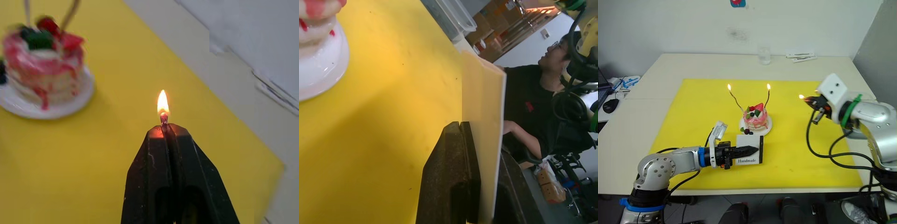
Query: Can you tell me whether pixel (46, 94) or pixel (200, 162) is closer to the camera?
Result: pixel (200, 162)
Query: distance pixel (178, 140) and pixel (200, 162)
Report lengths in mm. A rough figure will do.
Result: 12
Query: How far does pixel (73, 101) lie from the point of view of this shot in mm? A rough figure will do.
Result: 241
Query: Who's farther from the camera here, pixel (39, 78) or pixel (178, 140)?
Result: pixel (39, 78)
